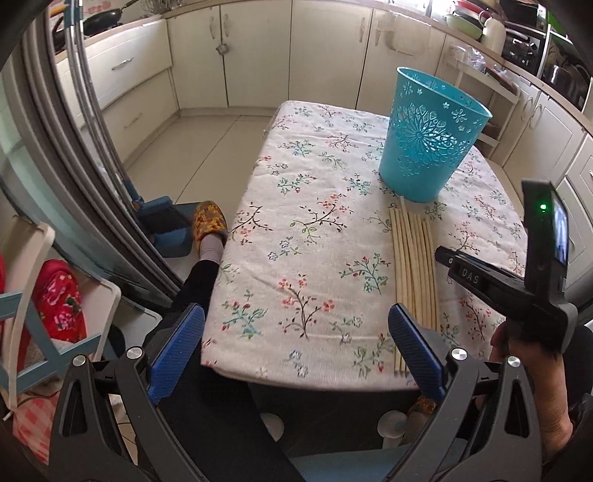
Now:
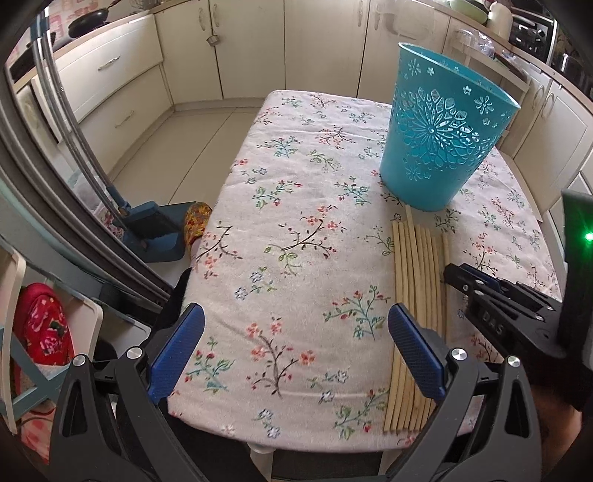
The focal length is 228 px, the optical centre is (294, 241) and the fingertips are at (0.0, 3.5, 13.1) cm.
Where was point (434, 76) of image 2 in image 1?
[422, 95]
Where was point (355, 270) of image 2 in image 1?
[362, 242]
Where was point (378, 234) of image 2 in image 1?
[379, 217]
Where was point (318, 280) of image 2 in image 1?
[334, 247]
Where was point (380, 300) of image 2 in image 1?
[382, 264]
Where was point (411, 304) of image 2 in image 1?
[408, 269]
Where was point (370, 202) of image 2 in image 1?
[371, 194]
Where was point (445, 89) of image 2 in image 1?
[430, 105]
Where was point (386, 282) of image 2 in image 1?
[386, 251]
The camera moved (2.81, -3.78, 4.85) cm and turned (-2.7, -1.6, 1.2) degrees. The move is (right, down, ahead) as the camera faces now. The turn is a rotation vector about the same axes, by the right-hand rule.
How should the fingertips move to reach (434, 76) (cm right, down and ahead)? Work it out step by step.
In image 1: (422, 95)
Lens distortion: too large to triangulate
Depth ≈ 11.2 cm
Right of the camera ≈ 10.4 cm
Down from the camera ≈ -12.4 cm
Offset = (right, down, depth) − fingertips = (10.4, -12.4, 11.2) − (0.0, 3.5, 13.1) = (10.4, -15.9, -1.9) cm
Is that point where the fingertips would close? no
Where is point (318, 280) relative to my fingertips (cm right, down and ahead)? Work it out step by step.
In image 1: (334, 247)
Lens distortion: small
With the camera's turn undone = (334, 247) rotated by (2.7, 1.6, -1.2) degrees = (341, 235)
Disparity in y = 235 − 280 = -45 px
Pixels from centre = 235 − 241 = -6 px
Depth = (focal length × move down − pixels from centre × move ahead) / disparity = (228 × (-3.78) − (-6) × 4.85) / (-45) = (-861.84 − (-29.1)) / (-45) = -832.74 / (-45) = 18.5 cm
Right of the camera = (x − centre x) × depth / focal length = (318 − 294) × 18.5 / 228 = 1.9 cm
Down from the camera = (y − centre y) × depth / focal length = (280 − 241) × 18.5 / 228 = 3.2 cm
Offset = (right, down, depth) − fingertips = (1.9, 3.2, 18.5) − (0.0, 3.5, 13.1) = (1.9, -0.3, 5.4) cm
Is that point where the fingertips would close? no
